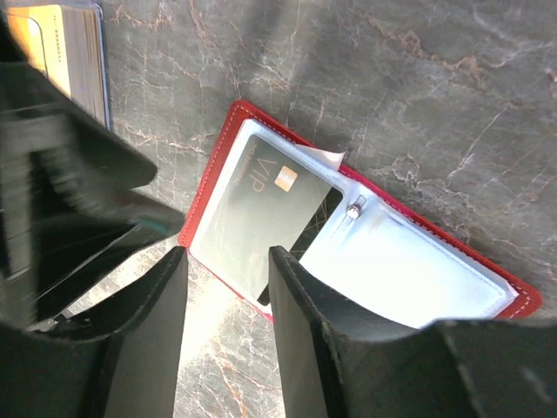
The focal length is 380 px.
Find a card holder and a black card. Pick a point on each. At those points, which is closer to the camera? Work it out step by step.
Card holder: pixel (380, 254), depth ≈ 17.0 cm
Black card: pixel (272, 202), depth ≈ 19.3 cm
Comparison: 17.0 < 19.3
Closer to the camera: card holder
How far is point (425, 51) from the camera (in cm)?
14.5
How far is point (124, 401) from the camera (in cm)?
6.3
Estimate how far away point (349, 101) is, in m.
0.17
